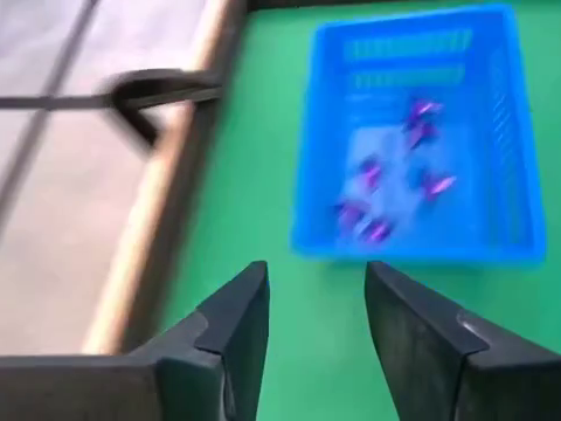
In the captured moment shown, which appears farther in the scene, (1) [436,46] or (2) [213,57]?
(2) [213,57]

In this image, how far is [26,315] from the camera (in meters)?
1.029

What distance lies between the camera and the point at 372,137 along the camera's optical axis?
10.86 inches

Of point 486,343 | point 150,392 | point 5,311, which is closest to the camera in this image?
point 150,392

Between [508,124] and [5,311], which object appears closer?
[508,124]

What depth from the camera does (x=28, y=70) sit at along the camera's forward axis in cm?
147.4

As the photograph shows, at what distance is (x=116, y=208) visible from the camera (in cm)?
113.0

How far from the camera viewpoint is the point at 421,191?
0.250 meters

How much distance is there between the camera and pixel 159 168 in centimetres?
30.8

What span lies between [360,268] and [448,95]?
145 millimetres

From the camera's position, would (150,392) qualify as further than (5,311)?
No

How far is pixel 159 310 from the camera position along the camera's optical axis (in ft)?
0.841

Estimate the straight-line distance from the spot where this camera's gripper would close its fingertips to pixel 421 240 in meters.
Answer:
0.148

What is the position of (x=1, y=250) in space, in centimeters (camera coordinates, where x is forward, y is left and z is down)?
(114.2, 84.7, 12.3)

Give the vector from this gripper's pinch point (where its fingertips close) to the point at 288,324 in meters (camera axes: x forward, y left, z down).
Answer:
(0.125, 0.006, 0.050)

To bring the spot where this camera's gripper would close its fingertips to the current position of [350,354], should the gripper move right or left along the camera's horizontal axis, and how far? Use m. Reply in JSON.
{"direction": "right", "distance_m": 0.030}

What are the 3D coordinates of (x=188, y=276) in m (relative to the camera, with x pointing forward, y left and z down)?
(0.265, 0.064, 0.046)

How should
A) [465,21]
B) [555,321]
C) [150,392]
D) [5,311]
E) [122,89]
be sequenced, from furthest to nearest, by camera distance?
[5,311] > [122,89] > [465,21] > [555,321] > [150,392]

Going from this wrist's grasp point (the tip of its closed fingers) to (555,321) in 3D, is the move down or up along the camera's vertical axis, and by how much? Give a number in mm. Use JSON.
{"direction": "down", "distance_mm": 39}

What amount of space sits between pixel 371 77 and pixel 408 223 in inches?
4.61

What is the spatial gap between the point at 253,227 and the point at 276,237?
2.0 cm

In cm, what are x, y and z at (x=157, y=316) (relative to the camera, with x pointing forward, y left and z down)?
(25.5, 8.3, 7.1)

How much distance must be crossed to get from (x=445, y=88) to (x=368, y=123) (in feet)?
0.205

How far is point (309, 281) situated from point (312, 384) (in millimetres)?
61

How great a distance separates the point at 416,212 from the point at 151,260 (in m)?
0.185

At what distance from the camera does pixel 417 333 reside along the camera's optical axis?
7.2cm

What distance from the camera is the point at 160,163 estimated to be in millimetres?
311
